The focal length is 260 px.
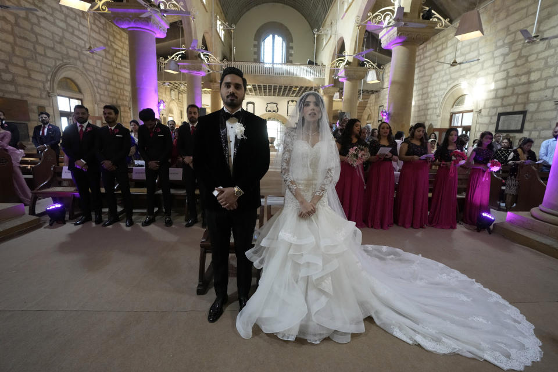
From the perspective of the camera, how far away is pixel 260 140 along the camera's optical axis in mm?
2014

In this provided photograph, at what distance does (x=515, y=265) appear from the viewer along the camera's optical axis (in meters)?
3.18

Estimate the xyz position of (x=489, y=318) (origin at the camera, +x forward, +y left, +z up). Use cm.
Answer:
(208, -171, -107)

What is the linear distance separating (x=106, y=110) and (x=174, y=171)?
135 centimetres

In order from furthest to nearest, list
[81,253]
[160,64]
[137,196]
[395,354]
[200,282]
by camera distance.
[160,64], [137,196], [81,253], [200,282], [395,354]

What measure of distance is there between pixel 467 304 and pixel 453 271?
2.21ft

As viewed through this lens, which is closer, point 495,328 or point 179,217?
point 495,328

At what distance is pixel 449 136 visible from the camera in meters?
4.45

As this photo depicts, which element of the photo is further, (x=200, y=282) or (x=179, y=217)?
(x=179, y=217)

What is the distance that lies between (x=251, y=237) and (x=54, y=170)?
459 centimetres

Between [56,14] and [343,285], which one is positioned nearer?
[343,285]

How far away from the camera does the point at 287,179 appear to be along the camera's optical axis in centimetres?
231

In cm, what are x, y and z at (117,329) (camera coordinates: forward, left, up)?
(194, 122, -109)

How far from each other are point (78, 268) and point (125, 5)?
5947mm

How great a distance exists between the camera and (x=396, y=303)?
209cm

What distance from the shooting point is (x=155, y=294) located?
2.40m

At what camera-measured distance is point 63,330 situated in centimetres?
192

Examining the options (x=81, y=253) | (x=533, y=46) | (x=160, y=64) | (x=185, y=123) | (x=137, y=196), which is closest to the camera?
(x=81, y=253)

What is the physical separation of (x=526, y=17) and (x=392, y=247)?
927 cm

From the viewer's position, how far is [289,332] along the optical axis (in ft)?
5.99

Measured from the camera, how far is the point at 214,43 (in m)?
14.5

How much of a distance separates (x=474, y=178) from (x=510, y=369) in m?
3.83

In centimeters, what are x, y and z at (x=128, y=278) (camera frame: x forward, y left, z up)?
(265, 156, -96)
